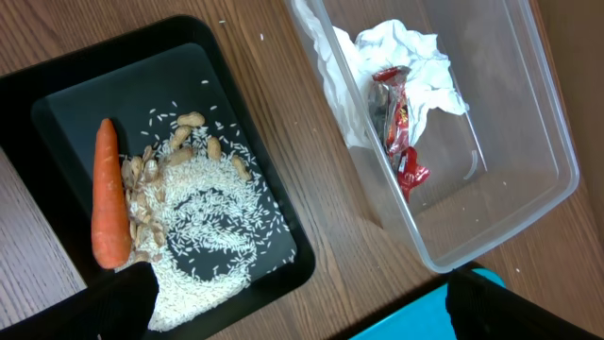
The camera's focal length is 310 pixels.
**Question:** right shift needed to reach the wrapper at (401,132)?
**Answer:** Yes.

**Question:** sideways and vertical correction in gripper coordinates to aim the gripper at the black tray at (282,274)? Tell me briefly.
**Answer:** You'd move 22 mm left and 170 mm down.

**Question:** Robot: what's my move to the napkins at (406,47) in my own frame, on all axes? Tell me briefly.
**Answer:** Travel 110 mm right, 47 mm up and 283 mm forward.

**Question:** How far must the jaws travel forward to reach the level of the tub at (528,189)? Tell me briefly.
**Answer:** Around 207 mm forward.

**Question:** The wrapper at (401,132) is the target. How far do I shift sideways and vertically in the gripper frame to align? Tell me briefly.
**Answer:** Move 96 mm right and 26 mm down.

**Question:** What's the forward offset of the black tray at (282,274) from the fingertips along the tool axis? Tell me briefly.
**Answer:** The black tray at (282,274) is 174 mm ahead.

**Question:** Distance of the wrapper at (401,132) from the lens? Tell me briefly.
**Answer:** That's 299 mm.

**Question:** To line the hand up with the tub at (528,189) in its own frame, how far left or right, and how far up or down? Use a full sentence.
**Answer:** It's 236 mm right and 85 mm down in the gripper's frame.

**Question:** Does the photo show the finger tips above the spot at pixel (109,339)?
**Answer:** Yes.

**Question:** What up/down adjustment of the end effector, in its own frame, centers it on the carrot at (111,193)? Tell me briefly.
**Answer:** It's 64 mm down in the gripper's frame.

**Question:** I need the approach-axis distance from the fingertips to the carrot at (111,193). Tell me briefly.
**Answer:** Around 163 mm forward.

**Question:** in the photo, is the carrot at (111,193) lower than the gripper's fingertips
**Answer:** No.

